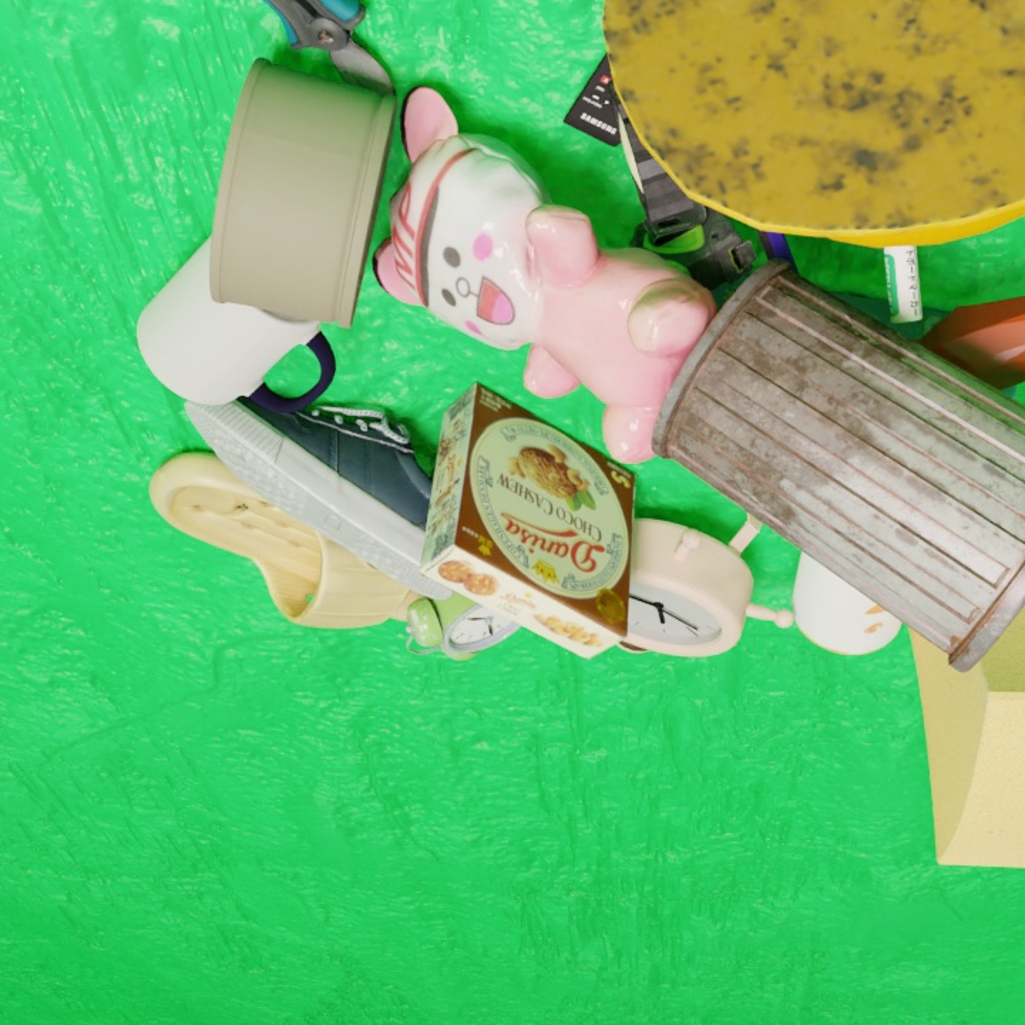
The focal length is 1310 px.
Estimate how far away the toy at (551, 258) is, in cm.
71.4
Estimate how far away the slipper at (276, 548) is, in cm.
99.7
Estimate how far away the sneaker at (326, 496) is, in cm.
90.2
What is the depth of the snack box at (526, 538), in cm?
87.9
